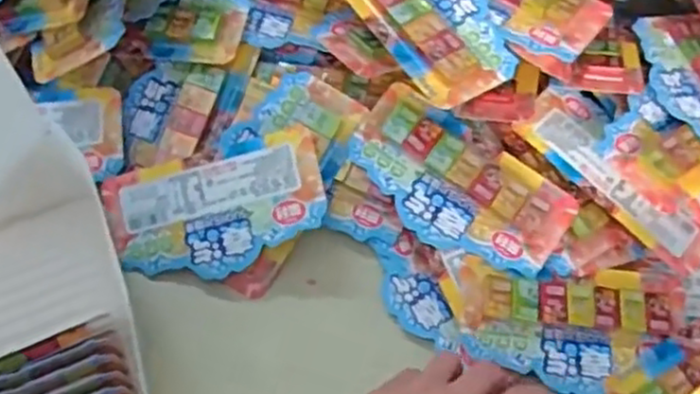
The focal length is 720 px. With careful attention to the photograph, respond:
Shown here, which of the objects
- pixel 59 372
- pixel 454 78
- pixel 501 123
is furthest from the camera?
pixel 501 123

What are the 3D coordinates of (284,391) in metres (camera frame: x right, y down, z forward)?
(-0.041, 0.120, 0.443)

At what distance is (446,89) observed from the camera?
1.430ft

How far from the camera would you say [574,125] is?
483mm

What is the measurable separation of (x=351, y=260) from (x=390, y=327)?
50 millimetres

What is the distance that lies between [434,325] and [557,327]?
7.6 centimetres

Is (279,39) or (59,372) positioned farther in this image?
(279,39)

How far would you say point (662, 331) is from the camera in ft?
1.463

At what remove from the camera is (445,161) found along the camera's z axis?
462 mm

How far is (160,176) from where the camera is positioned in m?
0.469

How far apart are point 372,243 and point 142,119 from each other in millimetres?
181

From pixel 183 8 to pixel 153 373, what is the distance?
24.5 cm

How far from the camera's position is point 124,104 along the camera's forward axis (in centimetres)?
49.6

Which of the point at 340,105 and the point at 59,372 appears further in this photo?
the point at 340,105

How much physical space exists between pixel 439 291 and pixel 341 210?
0.083m

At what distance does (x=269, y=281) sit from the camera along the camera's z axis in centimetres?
47.1

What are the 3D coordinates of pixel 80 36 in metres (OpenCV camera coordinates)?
(-0.169, -0.101, 0.452)

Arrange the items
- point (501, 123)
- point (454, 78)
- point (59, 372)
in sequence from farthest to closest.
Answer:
1. point (501, 123)
2. point (454, 78)
3. point (59, 372)

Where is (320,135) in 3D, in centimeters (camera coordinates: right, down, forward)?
(-1.9, -4.0, 46.9)

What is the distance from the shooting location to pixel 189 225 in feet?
1.516

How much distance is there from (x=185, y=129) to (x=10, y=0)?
13.7cm

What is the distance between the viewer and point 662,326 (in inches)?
17.59
